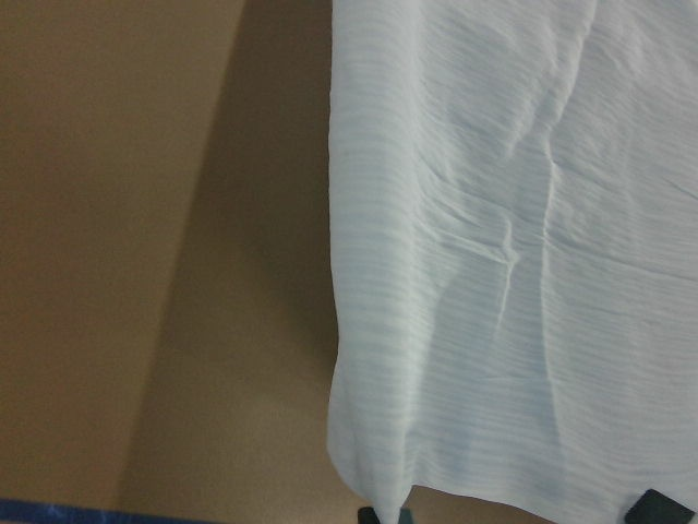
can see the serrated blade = No
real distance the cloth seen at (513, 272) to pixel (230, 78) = 17.5 cm
